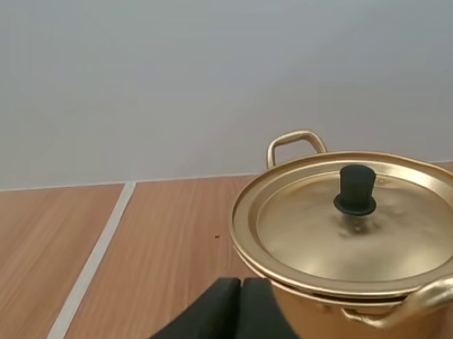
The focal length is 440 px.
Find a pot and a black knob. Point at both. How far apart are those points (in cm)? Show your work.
Pot: at (367, 240), depth ≈ 25.8 cm
Black knob: at (355, 201), depth ≈ 27.8 cm
Offset across the image ≈ 2.3 cm
Depth offset = 27.8 - 25.8 = 2.0 cm
Total distance = sqrt(offset across the image^2 + depth offset^2) = sqrt(2.3^2 + 2.0^2) = 3.0 cm
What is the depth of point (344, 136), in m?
0.483
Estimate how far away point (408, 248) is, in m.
0.252
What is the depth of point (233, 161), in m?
0.489
